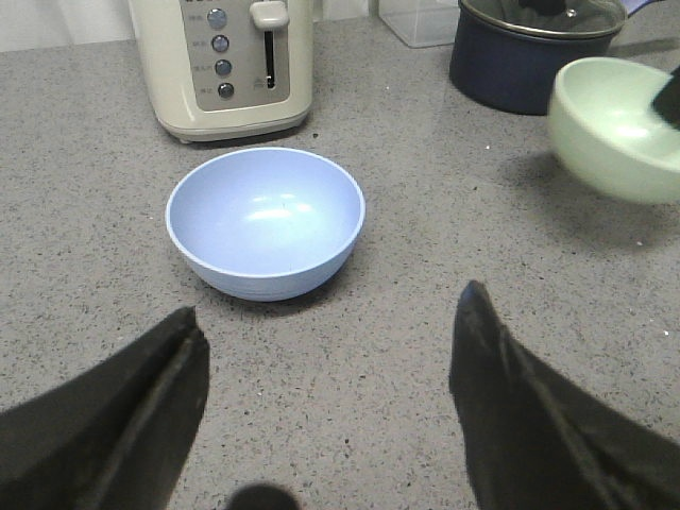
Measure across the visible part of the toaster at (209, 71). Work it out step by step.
Physical size ≈ 14.6 cm
Edge pixels: (143, 71), (311, 71)
Size in the image = 311 - 143 = 168 px
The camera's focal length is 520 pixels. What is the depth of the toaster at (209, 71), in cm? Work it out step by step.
Distance from the camera = focal length · physical size / size in the image = 520 · 14.6 / 168 = 45.2 cm
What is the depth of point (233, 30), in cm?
41.8
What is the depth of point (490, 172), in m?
0.482
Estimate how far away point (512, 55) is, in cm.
51.9
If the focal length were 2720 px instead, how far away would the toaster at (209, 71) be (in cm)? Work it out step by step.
Distance from the camera = focal length · physical size / size in the image = 2720 · 14.6 / 168 = 236.4 cm
